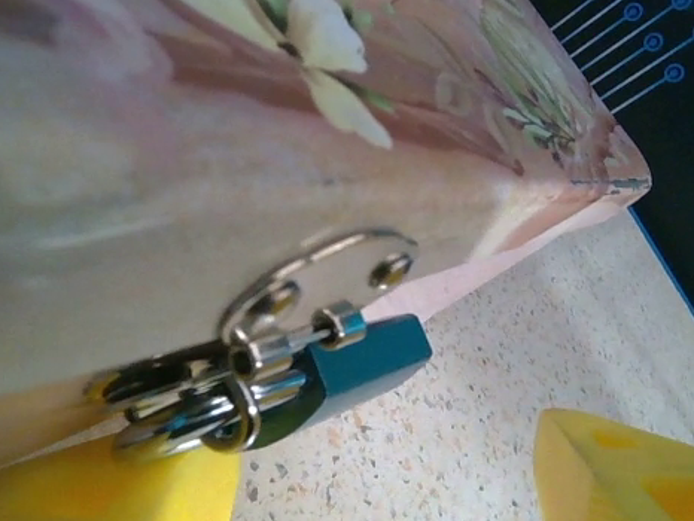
[request] Distance from camera to pixel <571, 360> minus distance to pixel <413, 76>: what is it (cm)? Leave out the unit.
[reply] 19.4
[request] how much further back is pixel <471, 17> compared to pixel <417, 69>
Measure in cm. Leave out the unit.
[reply] 3.6
[request] distance pixel <447, 48> and pixel <584, 389>
Measure in cm. Leave out the unit.
[reply] 22.1
[request] At what distance from the camera does pixel <447, 48> appear (cm)? Leave out the unit.
[reply] 10.3
[request] Estimate depth: pixel <666, 413>. Measure in cm. Leave out the unit.
[reply] 33.4
[request] distance camera pixel <584, 389>
Measure in cm. Leave out the unit.
[reply] 27.6
